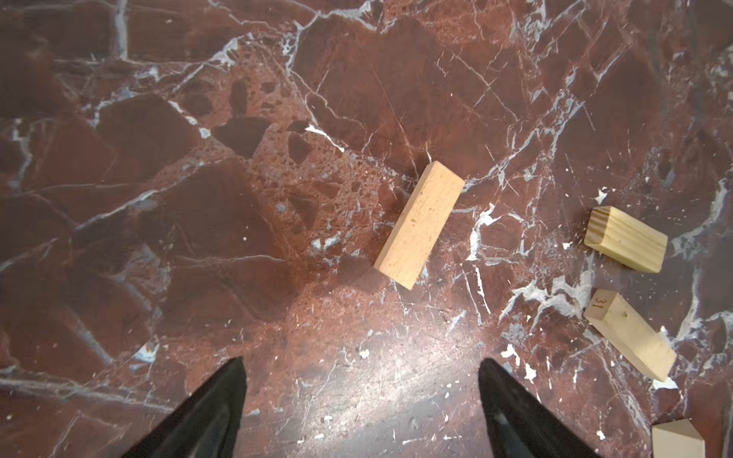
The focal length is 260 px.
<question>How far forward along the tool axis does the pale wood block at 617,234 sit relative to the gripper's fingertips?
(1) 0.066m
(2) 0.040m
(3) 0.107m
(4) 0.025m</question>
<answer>3</answer>
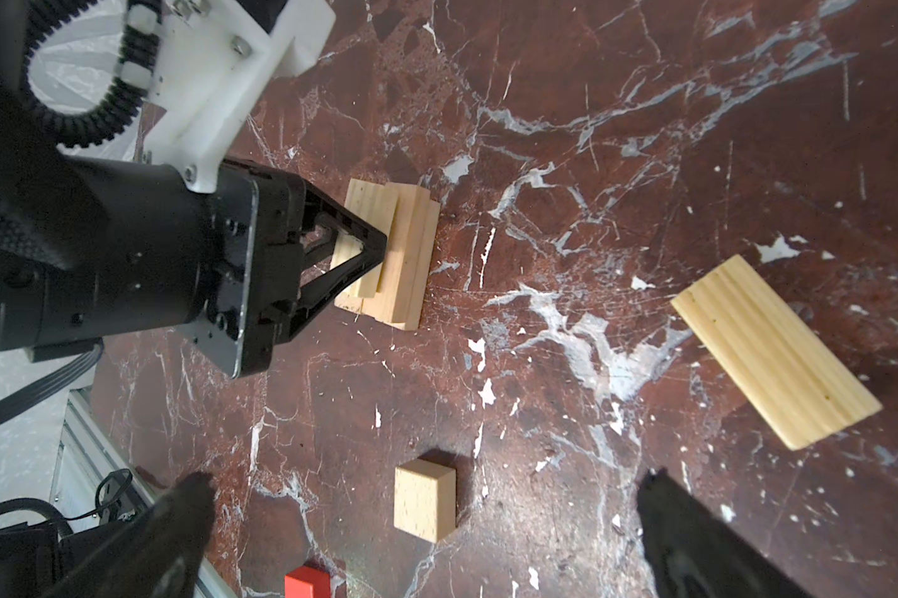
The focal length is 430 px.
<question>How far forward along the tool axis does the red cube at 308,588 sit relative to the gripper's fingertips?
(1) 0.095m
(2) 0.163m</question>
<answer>1</answer>
